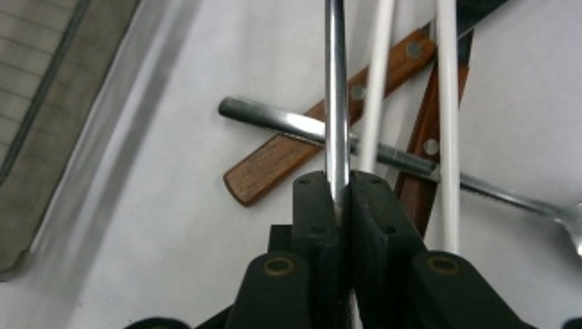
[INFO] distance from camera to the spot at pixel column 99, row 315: 15.0cm.
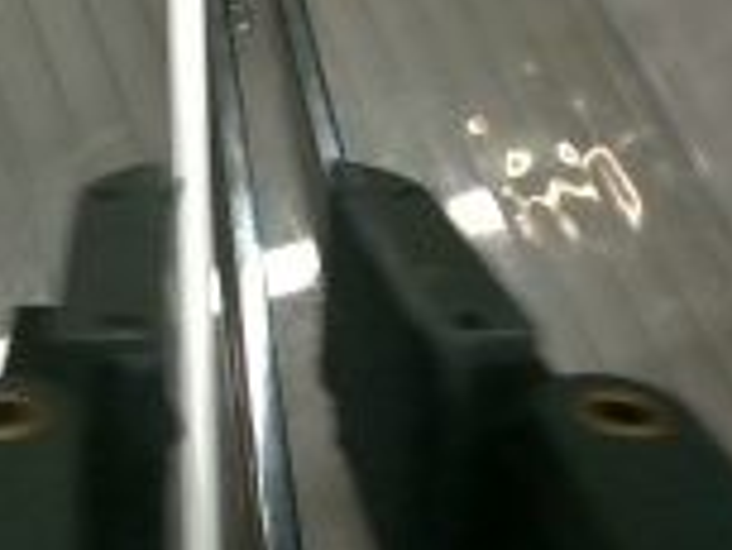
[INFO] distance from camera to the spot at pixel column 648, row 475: 6.9cm.
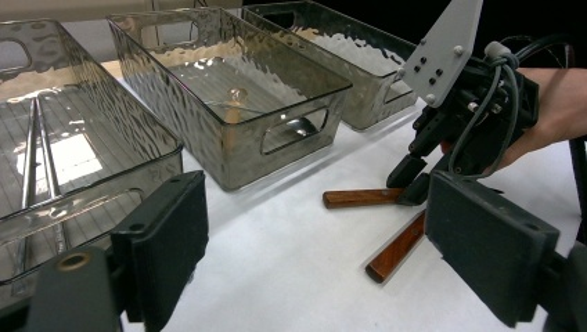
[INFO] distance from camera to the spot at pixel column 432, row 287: 23.5cm.
